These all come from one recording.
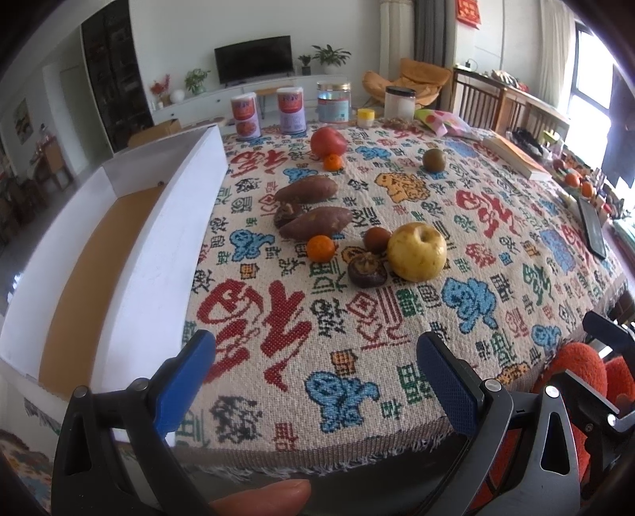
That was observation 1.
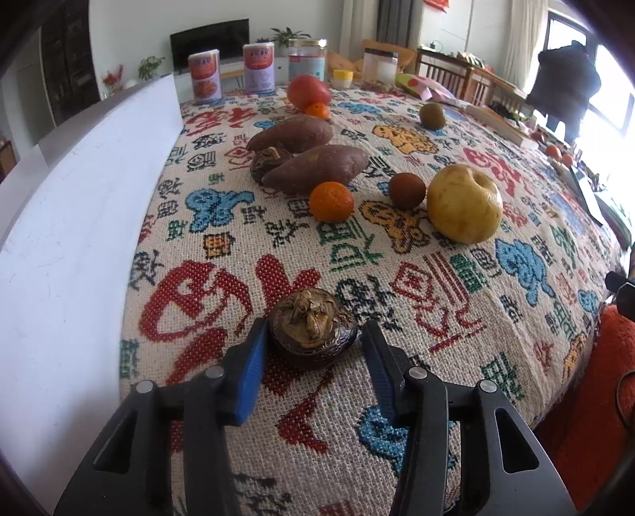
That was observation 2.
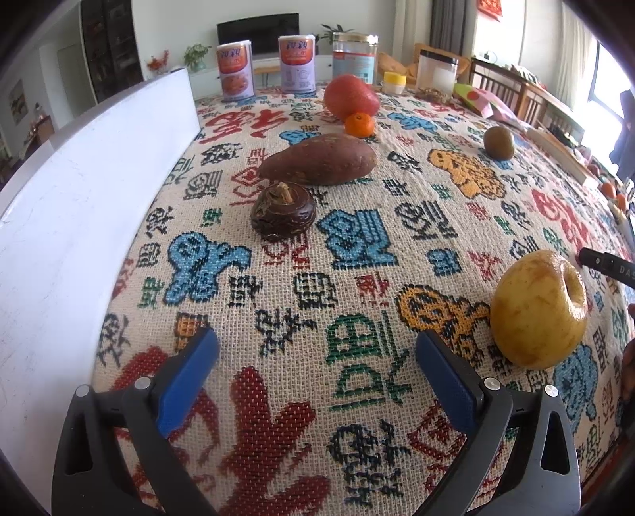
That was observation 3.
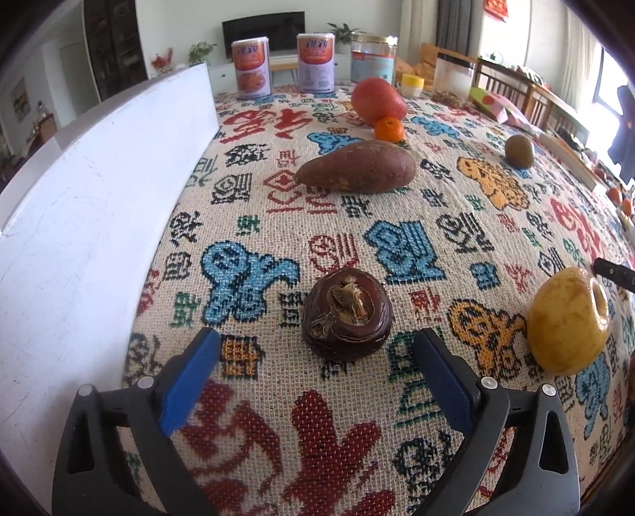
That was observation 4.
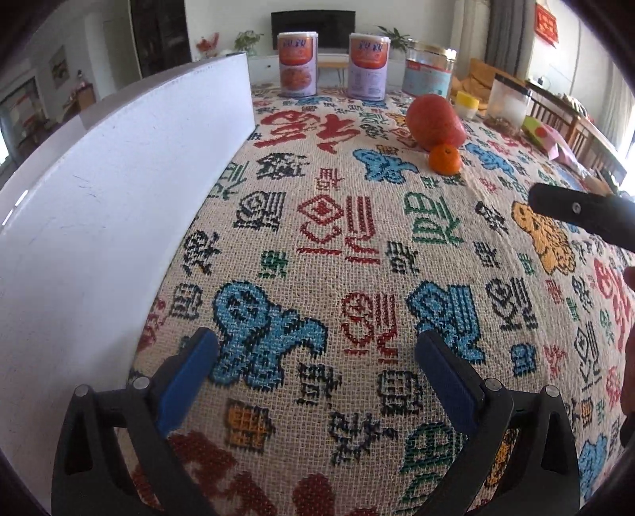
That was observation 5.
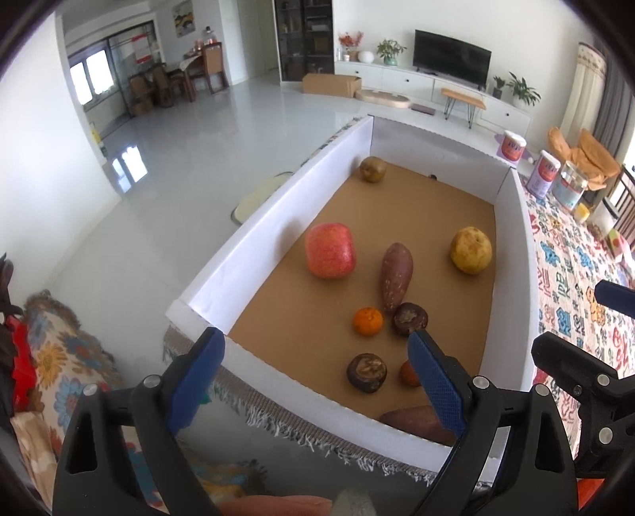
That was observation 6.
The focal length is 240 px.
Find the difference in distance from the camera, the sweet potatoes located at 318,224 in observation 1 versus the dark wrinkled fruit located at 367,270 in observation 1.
3.9 cm
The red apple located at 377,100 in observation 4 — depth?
22.0 cm
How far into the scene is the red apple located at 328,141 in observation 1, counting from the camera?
40.0 cm
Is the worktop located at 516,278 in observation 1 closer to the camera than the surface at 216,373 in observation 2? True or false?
False
